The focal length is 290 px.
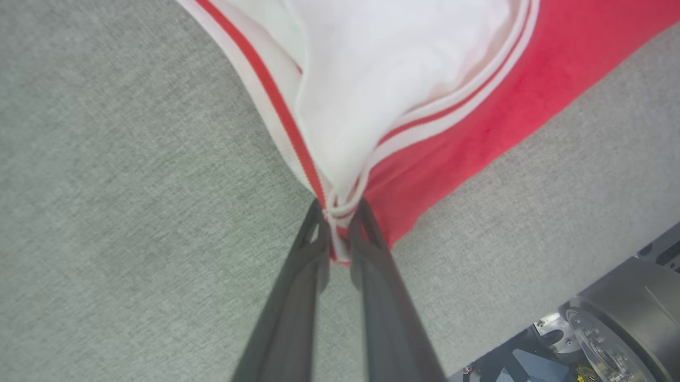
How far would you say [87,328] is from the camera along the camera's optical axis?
0.446 ft

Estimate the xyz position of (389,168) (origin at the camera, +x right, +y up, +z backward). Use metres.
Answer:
(0.020, 0.009, -0.115)

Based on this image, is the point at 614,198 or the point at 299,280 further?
the point at 614,198

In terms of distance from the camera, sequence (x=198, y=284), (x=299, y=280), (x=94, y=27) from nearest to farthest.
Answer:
1. (x=299, y=280)
2. (x=94, y=27)
3. (x=198, y=284)

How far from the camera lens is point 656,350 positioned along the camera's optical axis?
0.896 feet

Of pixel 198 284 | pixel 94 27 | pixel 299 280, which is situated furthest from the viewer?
pixel 198 284

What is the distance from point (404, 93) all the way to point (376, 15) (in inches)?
1.16

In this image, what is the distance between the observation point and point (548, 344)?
423 mm

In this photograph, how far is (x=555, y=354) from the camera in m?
0.42

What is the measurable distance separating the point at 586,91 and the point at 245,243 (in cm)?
16.5

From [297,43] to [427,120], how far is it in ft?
0.18

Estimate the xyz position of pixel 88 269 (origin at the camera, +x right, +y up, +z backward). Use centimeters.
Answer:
(-11.1, -3.5, -12.8)

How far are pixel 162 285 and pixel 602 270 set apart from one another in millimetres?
224

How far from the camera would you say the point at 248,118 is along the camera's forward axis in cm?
11.3

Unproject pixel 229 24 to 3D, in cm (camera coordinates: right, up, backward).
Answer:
(-3.9, 5.9, -10.1)

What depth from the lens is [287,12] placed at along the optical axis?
9.8 cm

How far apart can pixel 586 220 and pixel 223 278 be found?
0.18m

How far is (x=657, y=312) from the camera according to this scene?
280 mm

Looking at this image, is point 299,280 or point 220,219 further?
point 220,219

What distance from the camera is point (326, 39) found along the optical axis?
0.331ft

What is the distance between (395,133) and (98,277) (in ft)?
0.47

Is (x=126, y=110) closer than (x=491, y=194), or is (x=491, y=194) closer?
(x=126, y=110)

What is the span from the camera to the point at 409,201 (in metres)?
0.12
